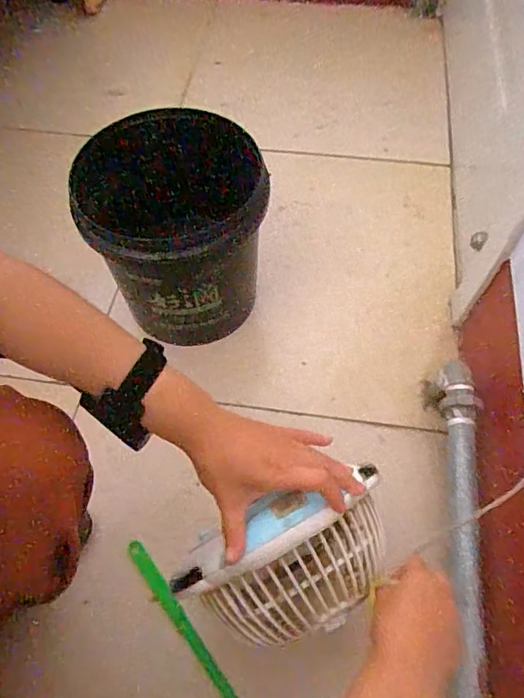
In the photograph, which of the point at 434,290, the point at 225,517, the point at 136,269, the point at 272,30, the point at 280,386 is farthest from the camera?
the point at 272,30

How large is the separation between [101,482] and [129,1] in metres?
1.49

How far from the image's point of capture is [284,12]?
4.621ft

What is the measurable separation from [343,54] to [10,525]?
56.77 inches

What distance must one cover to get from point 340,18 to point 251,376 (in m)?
1.14

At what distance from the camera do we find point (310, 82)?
1.44m

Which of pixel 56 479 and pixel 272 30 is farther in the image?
pixel 272 30

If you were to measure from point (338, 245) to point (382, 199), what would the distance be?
15.4cm

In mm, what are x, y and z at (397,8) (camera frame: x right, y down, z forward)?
(359, -897, 1365)

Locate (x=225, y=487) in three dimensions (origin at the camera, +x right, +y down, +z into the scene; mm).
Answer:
(-32, 121, 417)

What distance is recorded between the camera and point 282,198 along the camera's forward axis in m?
1.05

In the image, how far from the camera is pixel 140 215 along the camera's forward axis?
0.67 meters

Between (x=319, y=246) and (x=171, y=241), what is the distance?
408mm

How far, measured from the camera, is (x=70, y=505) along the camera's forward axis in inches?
18.17

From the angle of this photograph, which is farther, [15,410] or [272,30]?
[272,30]

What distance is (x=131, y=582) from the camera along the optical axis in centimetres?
65.7

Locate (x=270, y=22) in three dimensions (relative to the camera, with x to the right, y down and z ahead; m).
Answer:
(0.023, -0.881, 1.387)

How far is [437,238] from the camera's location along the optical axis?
1003 millimetres

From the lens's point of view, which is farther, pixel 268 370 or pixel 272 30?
pixel 272 30

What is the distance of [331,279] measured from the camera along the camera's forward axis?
949mm

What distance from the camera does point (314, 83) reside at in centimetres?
143.3

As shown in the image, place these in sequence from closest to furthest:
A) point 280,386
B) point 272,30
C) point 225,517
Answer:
point 225,517
point 280,386
point 272,30

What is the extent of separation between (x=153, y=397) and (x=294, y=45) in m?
1.35
